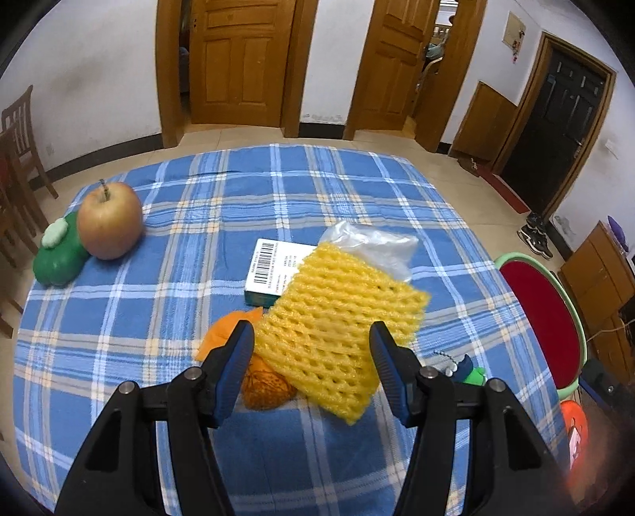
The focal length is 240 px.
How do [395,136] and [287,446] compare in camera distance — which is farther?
[395,136]

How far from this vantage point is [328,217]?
241mm

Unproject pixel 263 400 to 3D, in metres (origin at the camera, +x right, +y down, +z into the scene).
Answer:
(-0.028, 0.076, 0.117)

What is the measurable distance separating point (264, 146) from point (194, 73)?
6.111 ft

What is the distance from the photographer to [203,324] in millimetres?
153

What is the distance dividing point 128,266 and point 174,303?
66 mm

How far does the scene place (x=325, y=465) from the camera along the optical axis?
0.107 metres

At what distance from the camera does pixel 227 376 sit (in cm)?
7.7

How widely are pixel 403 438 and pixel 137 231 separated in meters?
0.261

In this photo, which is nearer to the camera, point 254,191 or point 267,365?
point 267,365

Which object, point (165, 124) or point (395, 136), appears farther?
point (395, 136)

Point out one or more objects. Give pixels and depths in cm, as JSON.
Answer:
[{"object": "barcoded box", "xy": [270, 273], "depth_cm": 16.6}]

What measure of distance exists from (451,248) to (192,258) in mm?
263

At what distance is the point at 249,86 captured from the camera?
1.434 meters

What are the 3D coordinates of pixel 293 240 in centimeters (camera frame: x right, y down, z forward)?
(-1.9, -1.9, 21.4)

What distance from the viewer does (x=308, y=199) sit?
25.3cm

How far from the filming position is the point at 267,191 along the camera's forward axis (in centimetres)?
25.3

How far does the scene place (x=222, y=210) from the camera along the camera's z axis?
0.742 feet
